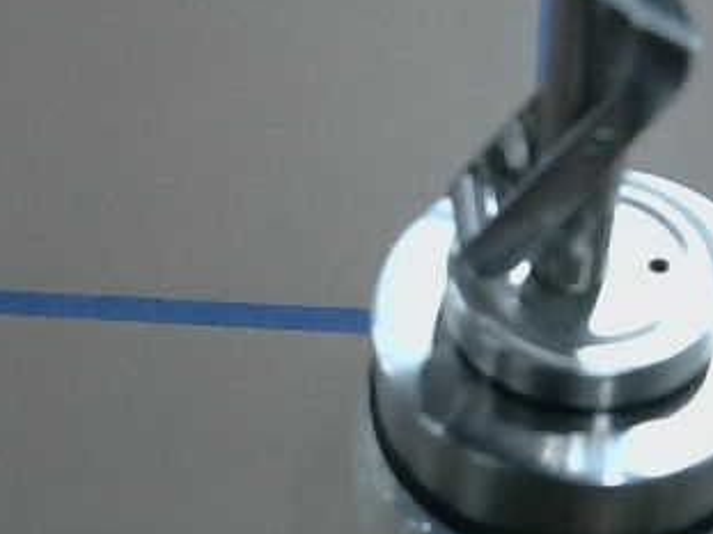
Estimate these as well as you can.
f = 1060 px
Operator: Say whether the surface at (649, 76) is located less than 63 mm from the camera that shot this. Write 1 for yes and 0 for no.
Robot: 0
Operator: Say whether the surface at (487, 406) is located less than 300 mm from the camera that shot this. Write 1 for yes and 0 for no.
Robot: 1
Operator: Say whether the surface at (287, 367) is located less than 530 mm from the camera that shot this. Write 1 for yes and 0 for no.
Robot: 1
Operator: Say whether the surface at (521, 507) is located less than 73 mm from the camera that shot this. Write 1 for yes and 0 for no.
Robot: 0
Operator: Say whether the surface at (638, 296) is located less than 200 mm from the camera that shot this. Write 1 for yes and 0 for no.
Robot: 1
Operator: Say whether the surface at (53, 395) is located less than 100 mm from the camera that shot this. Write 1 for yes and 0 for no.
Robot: 0
